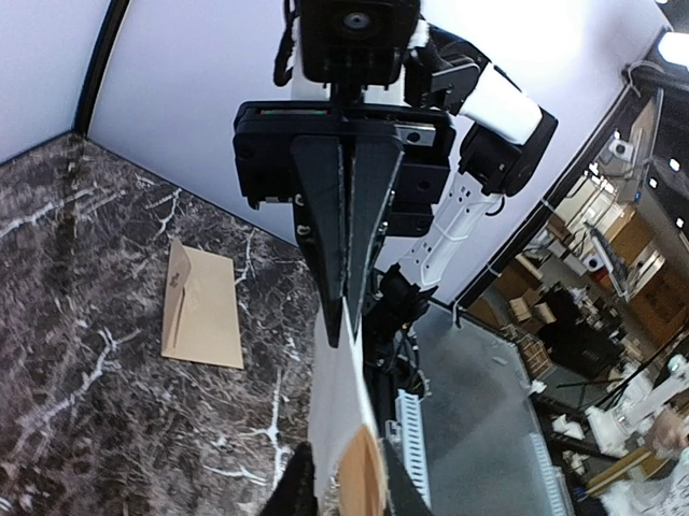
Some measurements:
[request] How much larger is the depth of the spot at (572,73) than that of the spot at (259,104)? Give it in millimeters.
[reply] roughly 423 millimeters
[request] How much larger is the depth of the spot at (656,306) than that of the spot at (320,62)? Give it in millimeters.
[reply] roughly 3116 millimeters
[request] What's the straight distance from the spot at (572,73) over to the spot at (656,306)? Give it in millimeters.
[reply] roughly 4372 millimeters
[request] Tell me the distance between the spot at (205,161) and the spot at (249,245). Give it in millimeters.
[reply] roughly 227 millimeters
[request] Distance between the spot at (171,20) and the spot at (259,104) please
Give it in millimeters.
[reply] roughly 653 millimeters
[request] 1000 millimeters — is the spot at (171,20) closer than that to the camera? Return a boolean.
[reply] true
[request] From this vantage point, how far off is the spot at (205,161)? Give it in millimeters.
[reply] roughly 738 millimeters
